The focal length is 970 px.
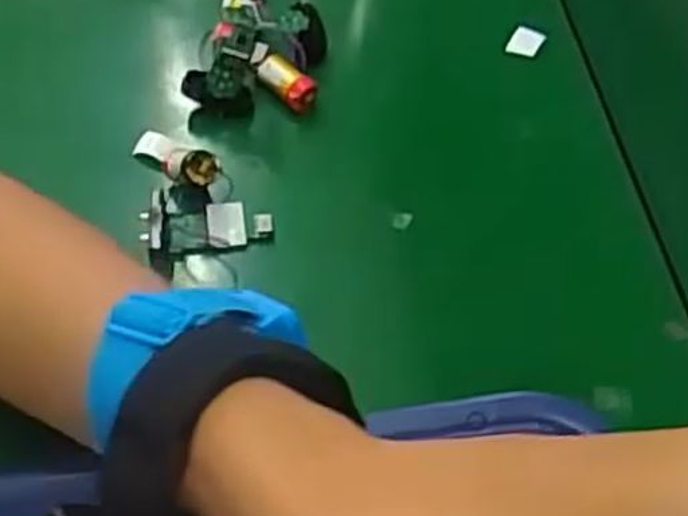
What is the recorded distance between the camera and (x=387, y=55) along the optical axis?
501mm

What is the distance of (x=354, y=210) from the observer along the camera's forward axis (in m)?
0.478

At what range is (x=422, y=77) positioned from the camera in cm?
48.9

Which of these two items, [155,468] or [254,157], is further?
[254,157]

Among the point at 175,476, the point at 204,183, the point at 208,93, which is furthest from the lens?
the point at 208,93

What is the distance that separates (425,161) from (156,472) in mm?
286

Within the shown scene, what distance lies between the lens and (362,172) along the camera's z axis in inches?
18.55

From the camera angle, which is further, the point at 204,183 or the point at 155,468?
the point at 204,183

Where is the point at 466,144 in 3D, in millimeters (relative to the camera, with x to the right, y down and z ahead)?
(59, -55, 467)

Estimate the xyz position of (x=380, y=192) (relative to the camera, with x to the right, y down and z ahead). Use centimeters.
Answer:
(1.8, -3.2, 47.4)

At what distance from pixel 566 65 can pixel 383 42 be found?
3.76 inches

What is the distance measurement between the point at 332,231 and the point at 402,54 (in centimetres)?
10.1

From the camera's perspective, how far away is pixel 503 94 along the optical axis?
47.5cm

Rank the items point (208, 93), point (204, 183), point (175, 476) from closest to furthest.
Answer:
point (175, 476)
point (204, 183)
point (208, 93)

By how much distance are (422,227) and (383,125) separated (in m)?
0.054

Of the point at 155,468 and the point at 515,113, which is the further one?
the point at 515,113

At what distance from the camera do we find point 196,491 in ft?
0.733

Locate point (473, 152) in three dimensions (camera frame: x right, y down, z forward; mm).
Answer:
(62, -51, 466)

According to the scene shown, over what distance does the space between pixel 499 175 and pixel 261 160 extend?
115 mm

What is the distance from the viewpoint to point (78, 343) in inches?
10.98

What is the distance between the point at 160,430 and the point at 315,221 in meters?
0.271

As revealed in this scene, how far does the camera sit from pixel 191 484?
8.75 inches

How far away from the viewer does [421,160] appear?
0.474 m
